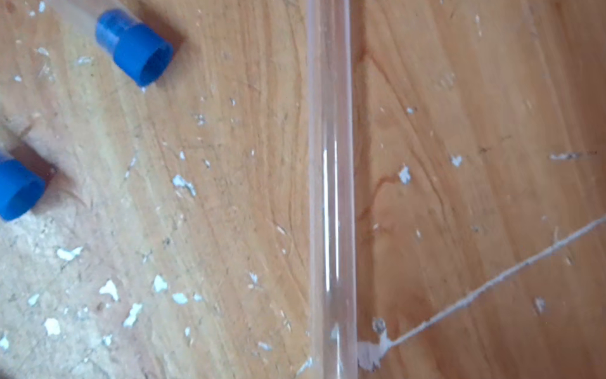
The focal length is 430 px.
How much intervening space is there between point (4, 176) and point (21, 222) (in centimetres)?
1.9

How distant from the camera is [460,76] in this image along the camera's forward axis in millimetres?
147

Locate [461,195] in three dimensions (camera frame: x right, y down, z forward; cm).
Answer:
(5.5, 0.2, 14.8)

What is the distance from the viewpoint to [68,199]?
14.7cm

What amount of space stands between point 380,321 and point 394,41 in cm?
9.0

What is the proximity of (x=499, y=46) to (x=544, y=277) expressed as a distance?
7.6 centimetres

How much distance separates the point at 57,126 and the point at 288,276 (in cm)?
9.3

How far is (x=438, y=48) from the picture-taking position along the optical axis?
14.7 cm

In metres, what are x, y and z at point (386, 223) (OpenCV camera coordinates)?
(0.029, 0.011, 0.148)

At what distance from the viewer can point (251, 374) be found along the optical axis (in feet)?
0.486

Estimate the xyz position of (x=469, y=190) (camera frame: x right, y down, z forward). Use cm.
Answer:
(5.8, 0.0, 14.8)

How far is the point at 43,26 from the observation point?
0.478ft

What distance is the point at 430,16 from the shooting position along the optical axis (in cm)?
14.6

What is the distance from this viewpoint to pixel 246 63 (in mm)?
146

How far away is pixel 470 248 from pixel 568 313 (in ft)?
0.135

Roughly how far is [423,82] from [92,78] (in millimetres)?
113

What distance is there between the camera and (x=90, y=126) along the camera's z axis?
14.6cm

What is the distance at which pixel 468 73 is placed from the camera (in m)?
0.147
